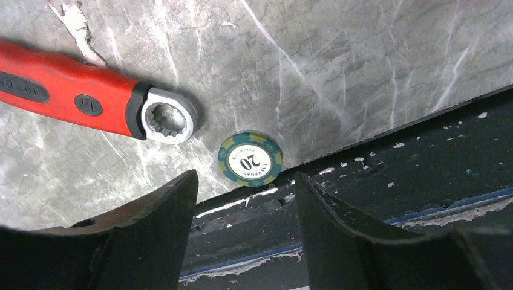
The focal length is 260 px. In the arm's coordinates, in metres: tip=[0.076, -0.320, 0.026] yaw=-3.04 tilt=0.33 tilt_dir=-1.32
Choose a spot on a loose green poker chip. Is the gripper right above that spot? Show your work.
Loose green poker chip: at (250, 158)
Spot straight below the gripper: (247, 160)
Offset right in the picture ≈ 0.001 m
Offset up in the picture ≈ 0.002 m
Picture right, in the arm's axes = (cos(yaw), sin(yaw)) = (cos(-3.04), sin(-3.04)) = (-0.995, -0.101)
Picture up, in the arm's axes = (-sin(yaw), cos(yaw)) = (0.101, -0.995)
Move = offset right × picture right + offset up × picture up = 0.001 × (-0.995, -0.101) + 0.002 × (0.101, -0.995) = (-0.001, -0.002) m
Target = tip + move = (0.076, -0.320) + (-0.001, -0.002) = (0.075, -0.322) m
Length of the move = √((-0.001)² + (-0.002)²) = 0.002 m
Lined up (within 0.02 m)? 0.002 < 0.02, so yes
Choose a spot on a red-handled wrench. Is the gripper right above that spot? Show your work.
Red-handled wrench: at (78, 99)
Spot straight below the gripper: (247, 160)
Offset right in the picture ≈ -0.087 m
Offset up in the picture ≈ 0.043 m
Picture right, in the arm's axes = (cos(yaw), sin(yaw)) = (cos(-3.04), sin(-3.04)) = (-0.995, -0.101)
Picture up, in the arm's axes = (-sin(yaw), cos(yaw)) = (0.101, -0.995)
Move = offset right × picture right + offset up × picture up = -0.087 × (-0.995, -0.101) + 0.043 × (0.101, -0.995) = (0.091, -0.034) m
Target = tip + move = (0.076, -0.320) + (0.091, -0.034) = (0.167, -0.354) m
Length of the move = √(0.091² + (-0.034)²) = 0.097 m
Lined up (within 0.02 m)? 0.097 ≥ 0.02, so no
